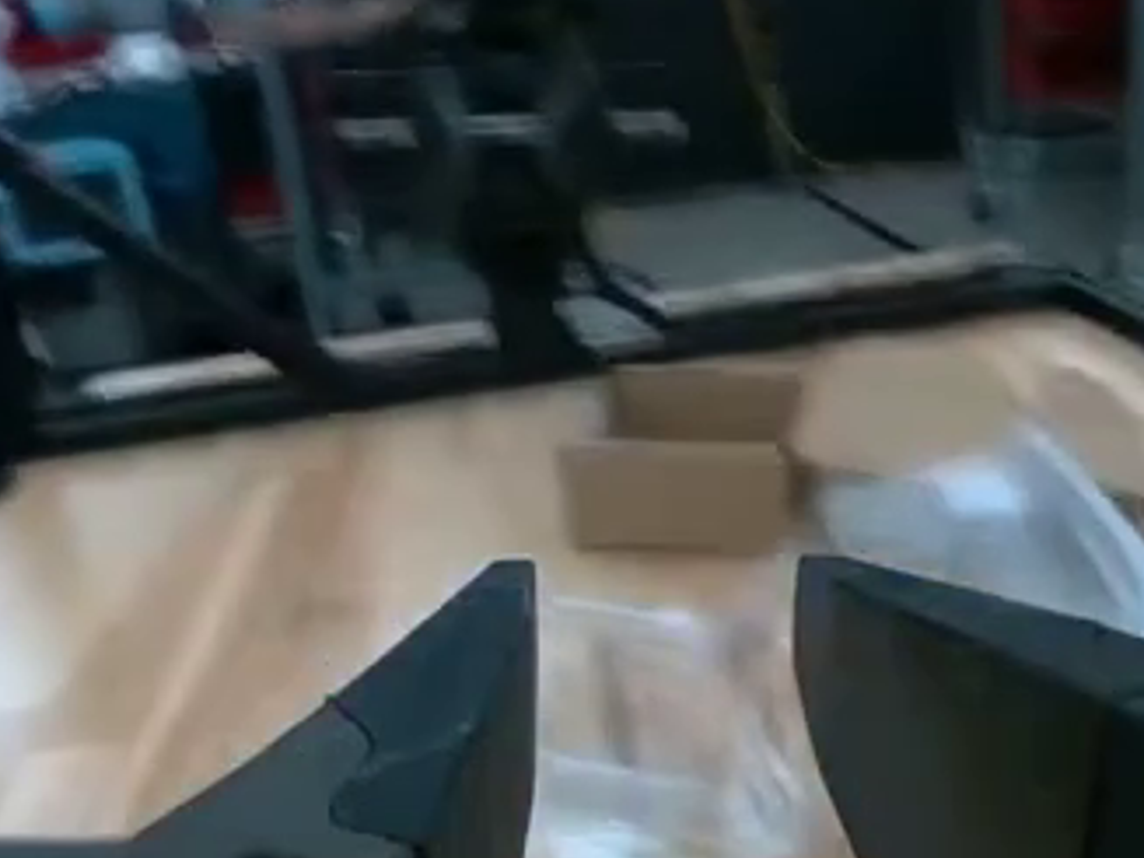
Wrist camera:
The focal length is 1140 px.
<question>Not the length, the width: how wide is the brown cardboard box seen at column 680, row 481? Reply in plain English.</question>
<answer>0.102 m or so.</answer>
